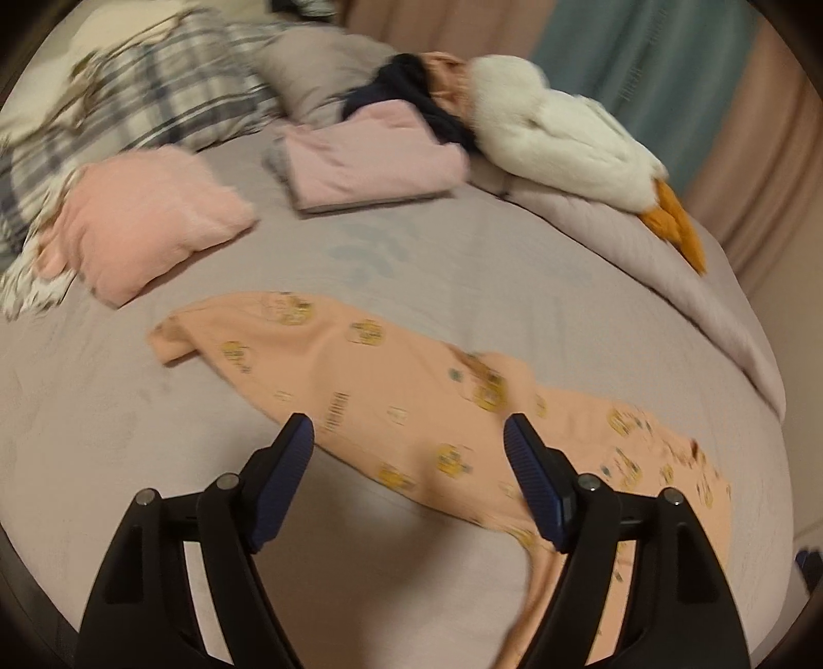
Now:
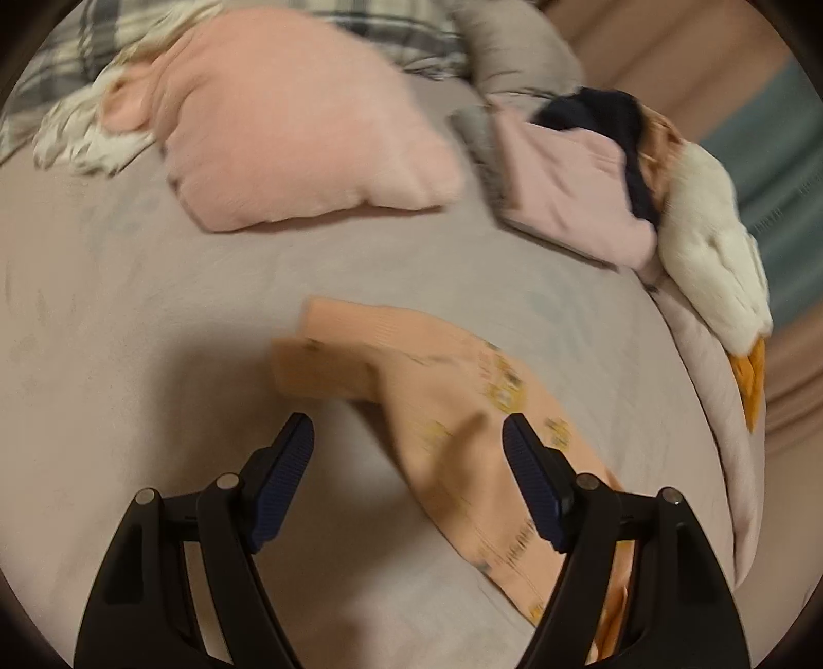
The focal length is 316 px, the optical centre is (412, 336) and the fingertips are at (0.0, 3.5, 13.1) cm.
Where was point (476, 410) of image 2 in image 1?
[273, 334]
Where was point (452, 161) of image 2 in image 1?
[238, 196]
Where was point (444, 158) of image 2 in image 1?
[230, 199]
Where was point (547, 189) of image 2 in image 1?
[325, 172]
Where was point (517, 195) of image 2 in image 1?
[298, 191]
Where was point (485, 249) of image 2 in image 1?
[289, 237]
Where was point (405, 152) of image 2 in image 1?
[199, 211]
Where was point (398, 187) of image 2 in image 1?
[205, 233]
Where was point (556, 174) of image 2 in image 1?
[331, 157]
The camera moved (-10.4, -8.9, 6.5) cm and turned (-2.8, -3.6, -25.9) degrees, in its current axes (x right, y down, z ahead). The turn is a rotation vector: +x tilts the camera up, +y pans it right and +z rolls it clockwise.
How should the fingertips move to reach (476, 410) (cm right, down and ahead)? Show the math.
In image 1: (273, 334)
Lens distortion: too large to triangulate
Depth ~ 14.1 cm
Right of the camera = (x - centre x) * depth / focal length = (476 - 412) * 14.1 / 316 = 2.9 cm
Down from the camera = (y - centre y) * depth / focal length = (410 - 336) * 14.1 / 316 = 3.3 cm
Offset = (right, down, depth) - fingertips = (2.9, 3.3, 14.1) - (0.0, 3.5, 13.1) = (2.9, -0.2, 1.0) cm
Between the fingers? maybe
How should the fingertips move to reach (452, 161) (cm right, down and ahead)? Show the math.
In image 1: (238, 196)
Lens distortion: too large to triangulate
Depth ~ 18.8 cm
Right of the camera ~ 2.7 cm
Down from the camera ~ -11.8 cm
Offset = (right, down, depth) - fingertips = (2.7, -11.8, 18.8) - (0.0, 3.5, 13.1) = (2.7, -15.3, 5.7) cm
Between the fingers? no
